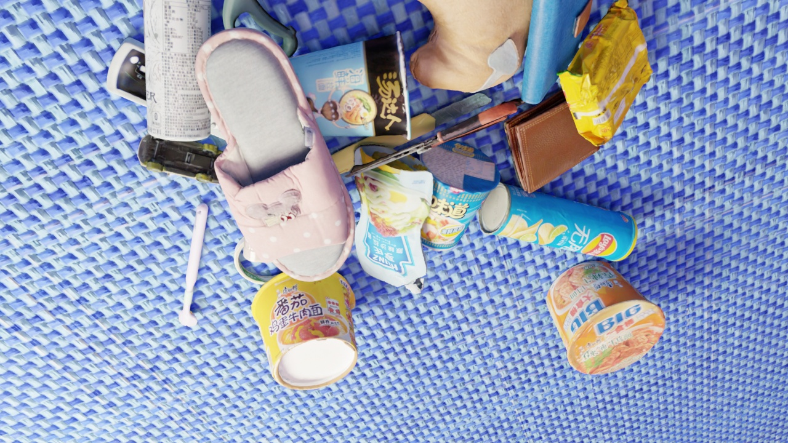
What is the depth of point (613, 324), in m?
0.797
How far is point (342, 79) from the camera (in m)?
0.518
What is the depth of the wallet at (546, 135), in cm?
68.6
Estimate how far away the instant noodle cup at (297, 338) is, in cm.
74.2
